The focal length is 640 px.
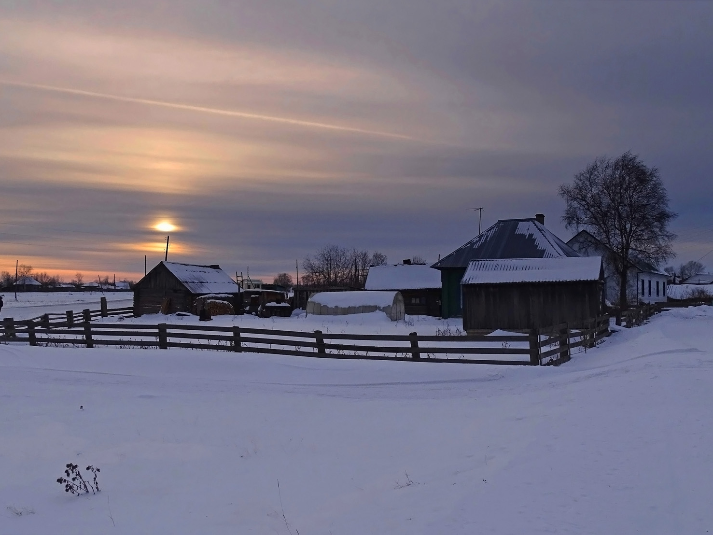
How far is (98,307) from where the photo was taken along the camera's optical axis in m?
68.9

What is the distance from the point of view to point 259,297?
189 ft

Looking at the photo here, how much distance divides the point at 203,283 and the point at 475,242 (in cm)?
2383

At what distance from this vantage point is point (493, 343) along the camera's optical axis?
25.6 meters

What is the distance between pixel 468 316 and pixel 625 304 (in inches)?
1020

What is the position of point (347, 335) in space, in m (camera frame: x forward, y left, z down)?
(18.66, 0.26, 1.99)

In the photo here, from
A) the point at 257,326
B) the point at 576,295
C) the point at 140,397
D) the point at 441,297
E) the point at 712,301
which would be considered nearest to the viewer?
the point at 140,397

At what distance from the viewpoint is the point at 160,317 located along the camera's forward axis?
47.9 m

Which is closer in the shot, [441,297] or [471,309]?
[471,309]

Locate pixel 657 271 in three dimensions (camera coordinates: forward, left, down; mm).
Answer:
(74816, -34430, 416)

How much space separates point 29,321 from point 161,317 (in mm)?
24504

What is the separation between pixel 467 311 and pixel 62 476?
2523cm

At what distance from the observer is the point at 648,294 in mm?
72151

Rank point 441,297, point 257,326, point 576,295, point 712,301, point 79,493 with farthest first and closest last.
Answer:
point 712,301, point 441,297, point 257,326, point 576,295, point 79,493

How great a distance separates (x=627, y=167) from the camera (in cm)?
5161

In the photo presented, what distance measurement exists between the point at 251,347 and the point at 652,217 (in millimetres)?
41221

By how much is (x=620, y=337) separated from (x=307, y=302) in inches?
1008

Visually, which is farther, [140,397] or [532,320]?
[532,320]

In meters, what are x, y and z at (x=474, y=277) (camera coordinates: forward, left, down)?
(32.46, -5.94, 0.52)

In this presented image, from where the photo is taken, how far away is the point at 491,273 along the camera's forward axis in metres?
32.9

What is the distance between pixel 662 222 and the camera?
5090 centimetres

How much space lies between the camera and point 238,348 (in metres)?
19.7

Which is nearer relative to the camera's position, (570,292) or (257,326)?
(570,292)
